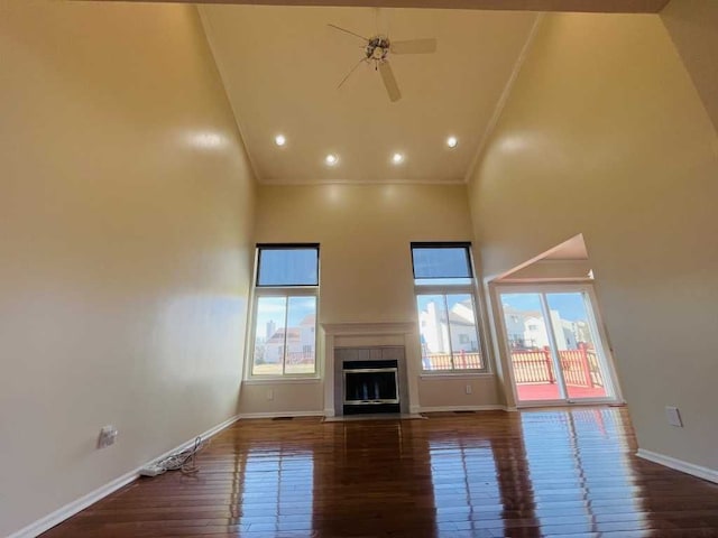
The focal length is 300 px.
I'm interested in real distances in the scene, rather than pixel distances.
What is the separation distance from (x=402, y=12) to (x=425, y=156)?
2.23 m

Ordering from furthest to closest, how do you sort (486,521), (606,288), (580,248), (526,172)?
(580,248) > (526,172) > (606,288) > (486,521)

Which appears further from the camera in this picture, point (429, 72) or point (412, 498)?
point (429, 72)

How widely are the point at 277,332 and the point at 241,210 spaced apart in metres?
2.01

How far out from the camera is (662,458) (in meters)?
2.10

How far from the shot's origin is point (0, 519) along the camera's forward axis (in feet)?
3.97

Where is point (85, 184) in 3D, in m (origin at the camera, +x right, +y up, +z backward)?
(-1.52, 0.47, -1.67)

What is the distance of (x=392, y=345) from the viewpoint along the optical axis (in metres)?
4.80

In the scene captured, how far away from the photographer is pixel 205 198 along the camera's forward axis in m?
3.27

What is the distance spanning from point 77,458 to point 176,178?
2.10 m

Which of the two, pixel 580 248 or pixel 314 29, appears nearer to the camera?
pixel 314 29

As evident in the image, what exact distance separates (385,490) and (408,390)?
9.47ft

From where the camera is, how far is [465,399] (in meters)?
4.64

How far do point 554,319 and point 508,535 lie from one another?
15.0ft

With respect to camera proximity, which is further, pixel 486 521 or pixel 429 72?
pixel 429 72

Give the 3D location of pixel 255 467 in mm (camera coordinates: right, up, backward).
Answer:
(-781, -1499, -2268)

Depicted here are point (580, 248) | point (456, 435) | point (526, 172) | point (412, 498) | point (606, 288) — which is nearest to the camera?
point (412, 498)

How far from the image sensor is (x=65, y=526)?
57.3 inches

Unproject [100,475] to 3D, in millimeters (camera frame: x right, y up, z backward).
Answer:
(-1522, -1218, -1772)

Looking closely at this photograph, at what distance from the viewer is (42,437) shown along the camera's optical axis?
1.40 m

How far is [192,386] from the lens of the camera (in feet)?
9.66

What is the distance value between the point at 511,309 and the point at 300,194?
4173mm

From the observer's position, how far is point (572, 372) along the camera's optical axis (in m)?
4.83
